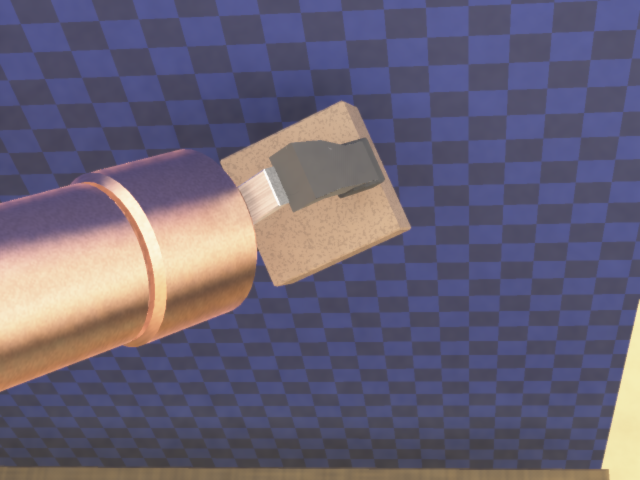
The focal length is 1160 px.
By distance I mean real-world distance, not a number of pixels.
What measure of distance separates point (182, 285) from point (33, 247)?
6.2cm

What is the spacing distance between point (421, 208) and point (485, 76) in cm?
10.7

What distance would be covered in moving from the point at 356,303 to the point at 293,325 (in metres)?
0.049

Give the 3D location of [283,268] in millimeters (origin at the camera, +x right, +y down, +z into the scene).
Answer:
(-16, 13, 524)

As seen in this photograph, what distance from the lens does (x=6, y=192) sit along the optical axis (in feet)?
2.073

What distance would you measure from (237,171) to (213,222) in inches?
3.22

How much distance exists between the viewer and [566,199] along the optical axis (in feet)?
2.005

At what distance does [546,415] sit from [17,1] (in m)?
0.482

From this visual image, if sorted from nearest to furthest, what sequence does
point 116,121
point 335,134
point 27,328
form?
point 27,328 → point 335,134 → point 116,121

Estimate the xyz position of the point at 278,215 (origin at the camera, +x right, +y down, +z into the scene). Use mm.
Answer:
(-19, -11, 524)

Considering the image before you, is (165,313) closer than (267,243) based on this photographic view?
Yes

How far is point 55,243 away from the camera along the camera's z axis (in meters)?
0.410

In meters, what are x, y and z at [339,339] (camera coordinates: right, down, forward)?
(0.013, 0.064, 0.746)

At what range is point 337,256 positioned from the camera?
0.518 metres

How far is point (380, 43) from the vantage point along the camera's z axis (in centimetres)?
52.3

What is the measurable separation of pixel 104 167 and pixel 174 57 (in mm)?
97

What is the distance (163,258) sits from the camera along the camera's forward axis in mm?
432

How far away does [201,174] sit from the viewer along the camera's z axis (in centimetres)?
45.9

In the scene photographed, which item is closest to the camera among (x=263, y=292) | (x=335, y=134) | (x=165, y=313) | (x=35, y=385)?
(x=165, y=313)

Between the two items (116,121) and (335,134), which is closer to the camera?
(335,134)

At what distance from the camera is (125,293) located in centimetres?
42.5

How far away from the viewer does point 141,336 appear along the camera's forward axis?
451 millimetres

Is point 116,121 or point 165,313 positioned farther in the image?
point 116,121
